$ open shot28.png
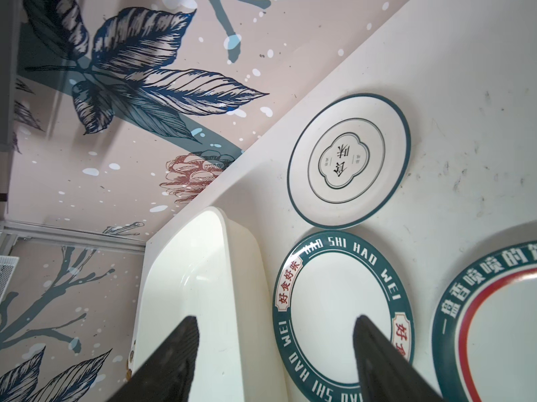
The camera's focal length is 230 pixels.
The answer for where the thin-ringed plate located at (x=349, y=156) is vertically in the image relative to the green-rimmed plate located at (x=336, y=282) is up.
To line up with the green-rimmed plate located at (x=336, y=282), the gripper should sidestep right.
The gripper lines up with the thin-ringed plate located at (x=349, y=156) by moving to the right.
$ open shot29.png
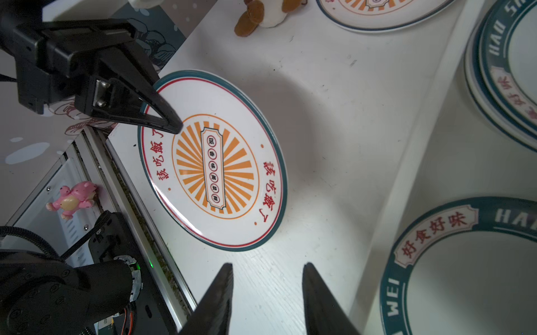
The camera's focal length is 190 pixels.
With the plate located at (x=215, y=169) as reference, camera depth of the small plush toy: farther.
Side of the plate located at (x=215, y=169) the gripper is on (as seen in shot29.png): right
